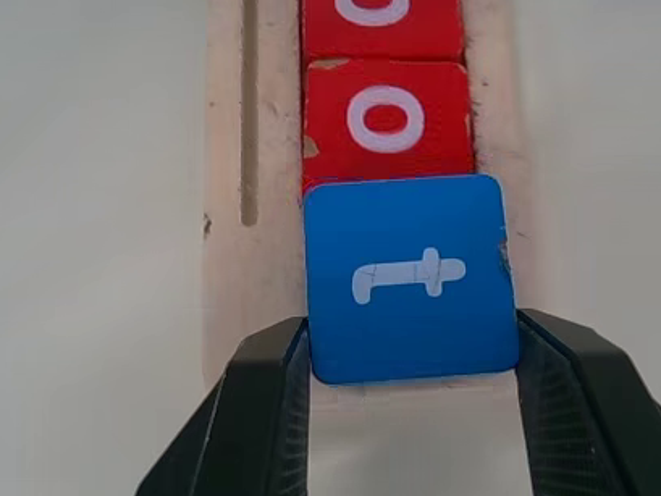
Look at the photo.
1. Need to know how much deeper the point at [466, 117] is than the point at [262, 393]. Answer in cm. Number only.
5.2
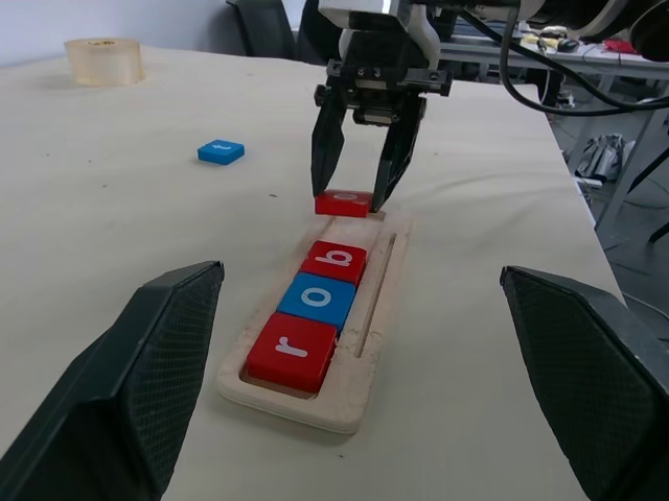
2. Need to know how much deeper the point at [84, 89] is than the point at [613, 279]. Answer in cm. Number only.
28.4
